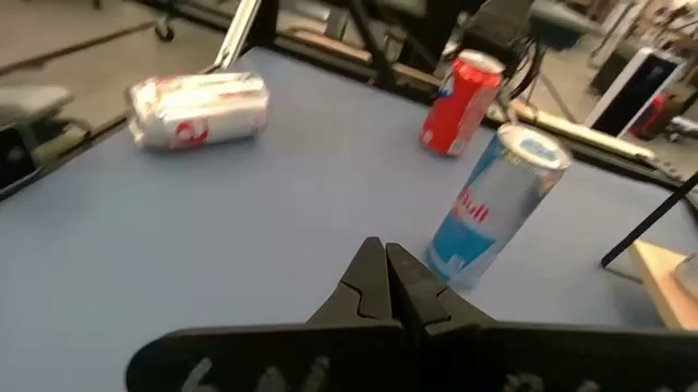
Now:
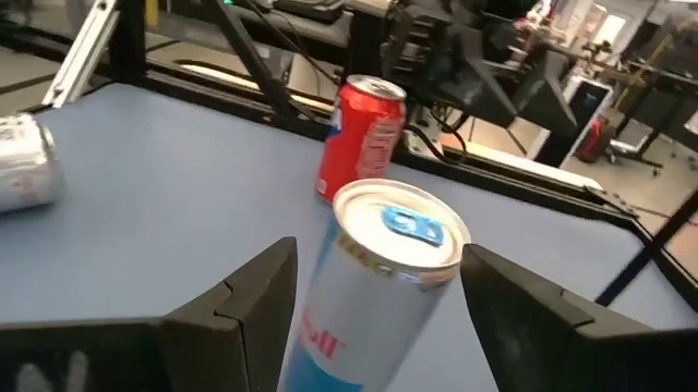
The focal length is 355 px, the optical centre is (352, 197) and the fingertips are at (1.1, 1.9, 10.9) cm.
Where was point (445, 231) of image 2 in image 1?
[557, 154]
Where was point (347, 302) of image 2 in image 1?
[500, 188]
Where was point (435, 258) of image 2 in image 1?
[554, 165]
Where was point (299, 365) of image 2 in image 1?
[452, 231]
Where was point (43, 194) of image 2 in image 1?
[260, 128]
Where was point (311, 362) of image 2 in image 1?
[464, 227]
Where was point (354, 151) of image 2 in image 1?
[460, 112]
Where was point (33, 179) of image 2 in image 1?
[260, 117]
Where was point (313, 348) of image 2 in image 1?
[468, 218]
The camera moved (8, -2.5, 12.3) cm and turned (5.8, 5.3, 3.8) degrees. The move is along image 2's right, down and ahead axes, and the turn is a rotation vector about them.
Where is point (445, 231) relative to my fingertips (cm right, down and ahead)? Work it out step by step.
Match in image 1: (557, 154)
Lens distortion: small
With the camera's turn undone = (557, 154) rotated by (-5.8, -5.3, -3.8) degrees = (512, 180)
Parallax in x = 512 - 445 = 67 px
Pixels from centre = 512 - 352 = 160 px
Depth = (focal length * move right - pixels from centre * move ahead) / parallax = (355 * 8 - 160 * 12.3) / 67 = (2840 - 1968) / 67 = 872 / 67 = 13.0 cm
Right of the camera = (x - centre x) * depth / focal length = (445 - 352) * 13.0 / 355 = 3.4 cm
Down from the camera = (y - centre y) * depth / focal length = (231 - 197) * 13.0 / 355 = 1.2 cm
From the fingertips = (right, down, depth) - fingertips = (3.4, 1.2, 13.0) - (1.1, 1.9, 10.9) = (2.3, -0.7, 2.1) cm
Is that point where the fingertips would close? no
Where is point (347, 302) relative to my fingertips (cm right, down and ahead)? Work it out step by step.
Match in image 1: (500, 188)
Lens distortion: small
With the camera's turn undone = (500, 188) rotated by (-5.8, -5.3, -3.8) degrees = (463, 215)
Parallax in x = 463 - 347 = 116 px
Pixels from centre = 463 - 352 = 111 px
Depth = (focal length * move right - pixels from centre * move ahead) / parallax = (355 * 8 - 111 * 12.3) / 116 = (2840 - 1365.3) / 116 = 1474.7 / 116 = 12.7 cm
Right of the camera = (x - centre x) * depth / focal length = (347 - 352) * 12.7 / 355 = -0.2 cm
Down from the camera = (y - centre y) * depth / focal length = (302 - 197) * 12.7 / 355 = 3.8 cm
From the fingertips = (right, down, depth) - fingertips = (-0.2, 3.8, 12.7) - (1.1, 1.9, 10.9) = (-1.3, 1.9, 1.8) cm
Is that point where the fingertips would close? no
